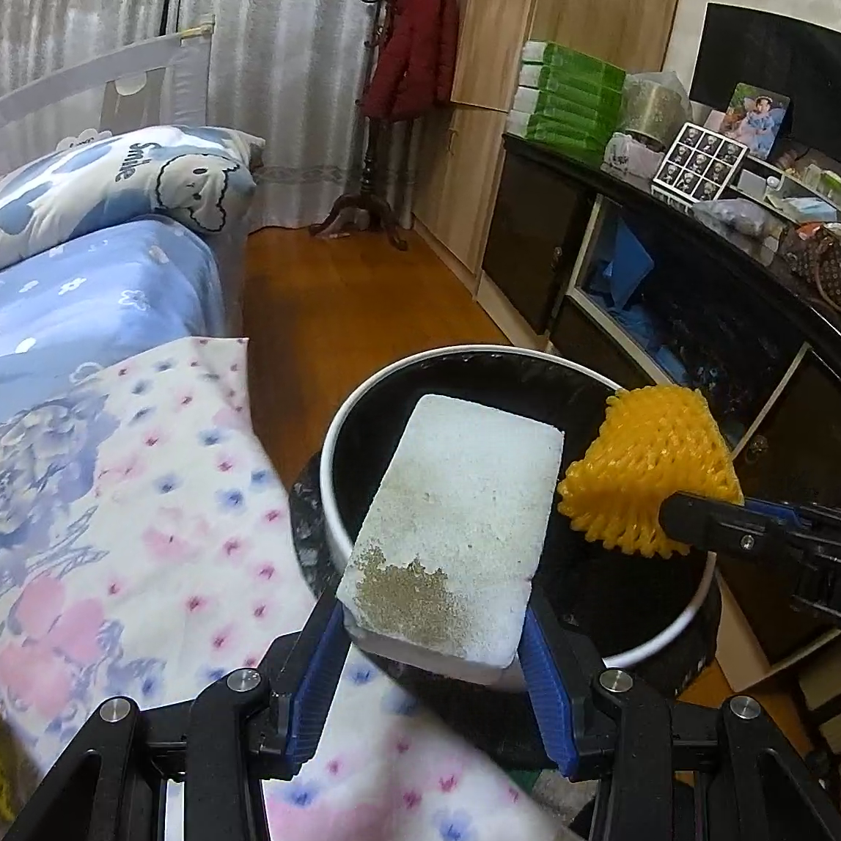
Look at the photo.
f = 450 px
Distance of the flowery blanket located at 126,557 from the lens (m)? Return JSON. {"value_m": 0.180}
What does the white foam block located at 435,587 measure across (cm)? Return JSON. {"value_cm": 4.6}
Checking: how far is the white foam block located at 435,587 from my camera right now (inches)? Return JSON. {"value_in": 4.2}
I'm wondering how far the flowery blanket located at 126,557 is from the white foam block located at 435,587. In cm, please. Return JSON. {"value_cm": 16.4}
